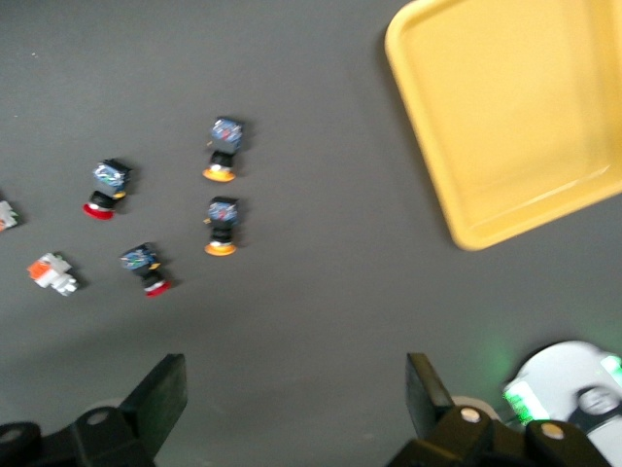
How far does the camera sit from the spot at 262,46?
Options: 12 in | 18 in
18 in
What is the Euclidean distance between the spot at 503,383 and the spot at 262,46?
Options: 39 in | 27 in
27 in
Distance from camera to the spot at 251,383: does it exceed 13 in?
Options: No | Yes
Yes
